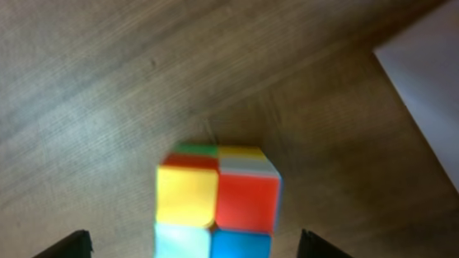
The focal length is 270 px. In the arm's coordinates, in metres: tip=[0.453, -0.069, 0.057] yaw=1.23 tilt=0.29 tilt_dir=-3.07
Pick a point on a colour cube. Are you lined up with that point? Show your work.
Colour cube: at (220, 181)
Spot straight below the gripper: (198, 221)
Offset right in the picture ≈ 0.009 m
Offset up in the picture ≈ 0.017 m
Picture right, in the arm's axes = (cos(yaw), sin(yaw)) = (cos(1.23), sin(1.23)) = (0.334, 0.942)
Picture up, in the arm's axes = (-sin(yaw), cos(yaw)) = (-0.942, 0.334)
Move = offset right * picture right + offset up * picture up = 0.009 * (0.334, 0.942) + 0.017 * (-0.942, 0.334) = (-0.013, 0.014) m
New position = tip + move = (0.453, -0.069) + (-0.013, 0.014) = (0.440, -0.055) m
Distance to move = sqrt((-0.013)^2 + 0.014^2) = 0.019 m
Lined up (within 0.02 m)? 0.019 < 0.02, so yes
